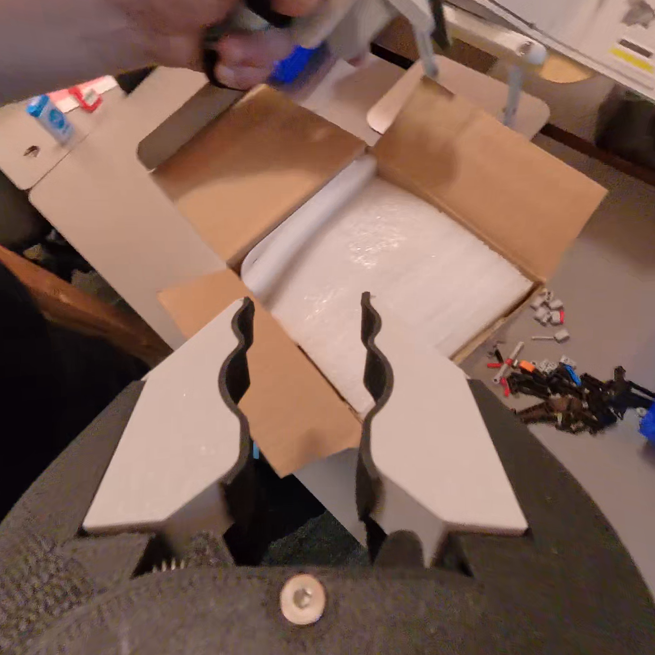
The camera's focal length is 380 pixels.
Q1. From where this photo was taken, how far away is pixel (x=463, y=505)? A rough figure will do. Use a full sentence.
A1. Looking through the camera, pixel (x=463, y=505) is about 0.07 meters away.

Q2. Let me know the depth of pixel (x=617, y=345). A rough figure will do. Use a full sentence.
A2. From where the picture was taken, pixel (x=617, y=345) is about 0.46 meters away.

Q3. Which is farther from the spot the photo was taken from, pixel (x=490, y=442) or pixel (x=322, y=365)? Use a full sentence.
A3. Depth comparison of pixel (x=490, y=442) and pixel (x=322, y=365): the farther is pixel (x=322, y=365).

